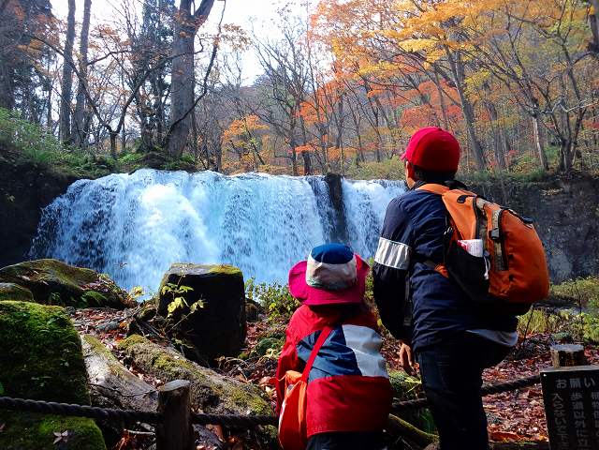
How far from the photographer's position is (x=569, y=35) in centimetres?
1658

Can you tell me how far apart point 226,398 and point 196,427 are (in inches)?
12.3

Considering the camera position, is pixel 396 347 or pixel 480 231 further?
pixel 396 347

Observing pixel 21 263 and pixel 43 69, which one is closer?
pixel 21 263

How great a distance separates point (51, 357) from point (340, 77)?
20.7m

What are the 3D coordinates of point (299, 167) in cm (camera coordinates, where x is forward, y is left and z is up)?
(2705, -3, 347)

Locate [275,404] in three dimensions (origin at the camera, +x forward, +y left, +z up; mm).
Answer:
(3072, 163, -1227)

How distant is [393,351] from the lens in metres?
5.86

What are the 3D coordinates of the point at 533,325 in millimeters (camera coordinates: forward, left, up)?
(8023, -4175, -1799)

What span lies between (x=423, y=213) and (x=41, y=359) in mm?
1994

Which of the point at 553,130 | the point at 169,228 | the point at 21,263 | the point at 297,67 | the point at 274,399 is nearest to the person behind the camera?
the point at 274,399

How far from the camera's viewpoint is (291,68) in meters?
21.8

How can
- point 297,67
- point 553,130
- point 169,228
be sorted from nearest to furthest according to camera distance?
point 169,228 → point 553,130 → point 297,67

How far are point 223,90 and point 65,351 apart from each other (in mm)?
22053

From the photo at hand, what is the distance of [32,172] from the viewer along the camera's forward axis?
39.4 ft

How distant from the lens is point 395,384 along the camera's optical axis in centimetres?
322

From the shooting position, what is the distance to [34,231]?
11859mm

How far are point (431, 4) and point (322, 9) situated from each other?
209 inches

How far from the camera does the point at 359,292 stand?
2.05 meters

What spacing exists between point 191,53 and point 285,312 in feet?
37.5

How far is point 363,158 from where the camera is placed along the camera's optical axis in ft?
84.2

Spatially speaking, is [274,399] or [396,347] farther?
[396,347]

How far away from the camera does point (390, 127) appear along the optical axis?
23.5 metres
